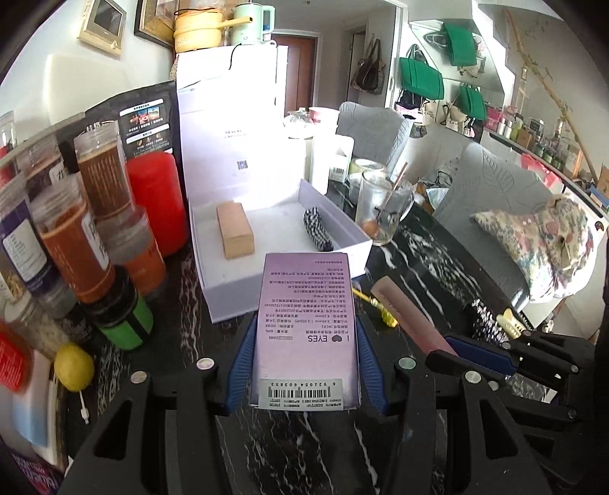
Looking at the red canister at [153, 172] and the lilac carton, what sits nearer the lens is the lilac carton.
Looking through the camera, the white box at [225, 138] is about 0.407 m away.
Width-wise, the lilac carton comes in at 0.048 m.
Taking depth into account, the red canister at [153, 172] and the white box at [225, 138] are 0.206 m apart.
